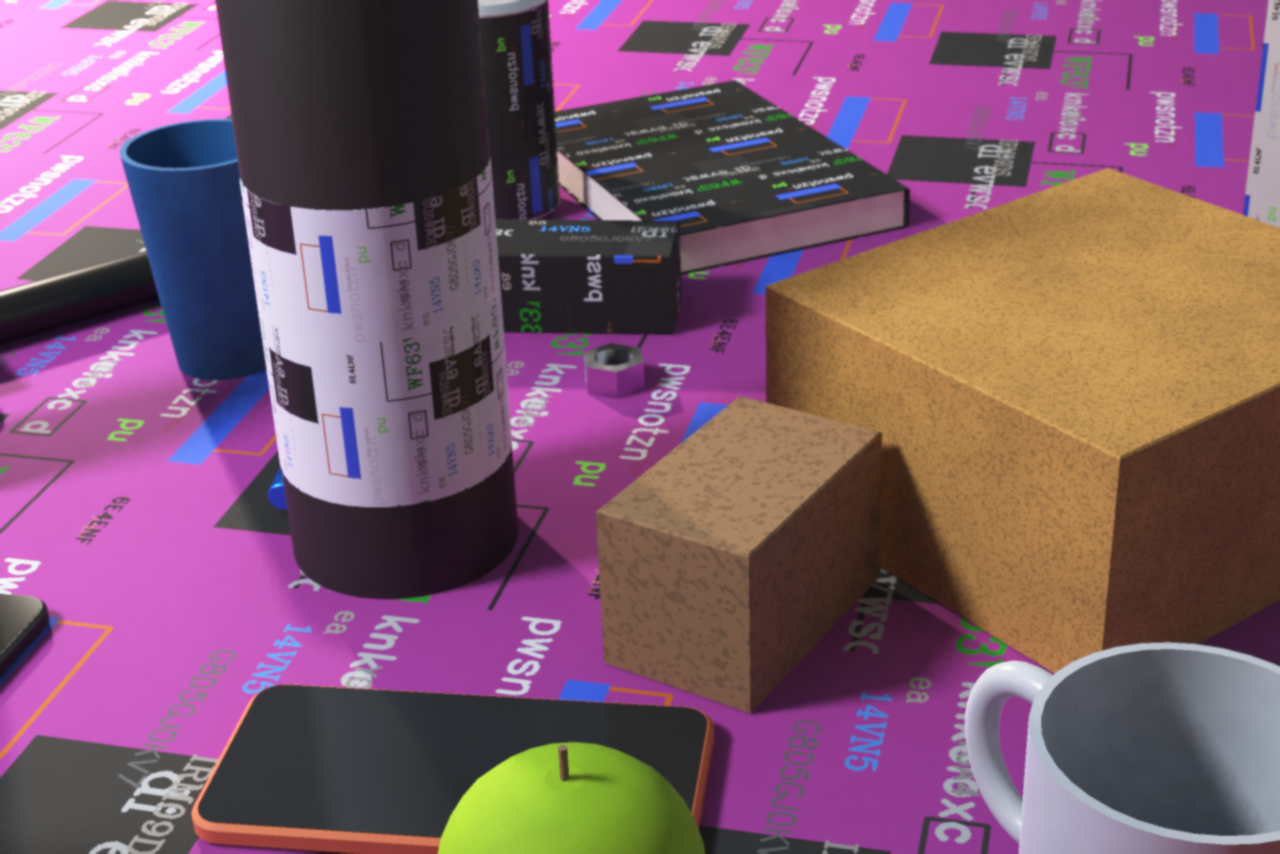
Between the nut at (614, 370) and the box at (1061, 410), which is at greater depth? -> That's the nut.
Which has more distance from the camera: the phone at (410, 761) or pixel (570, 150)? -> The more distant is pixel (570, 150).
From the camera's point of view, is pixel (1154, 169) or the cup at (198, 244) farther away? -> Farther: pixel (1154, 169)
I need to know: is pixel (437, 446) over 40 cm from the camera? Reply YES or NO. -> YES
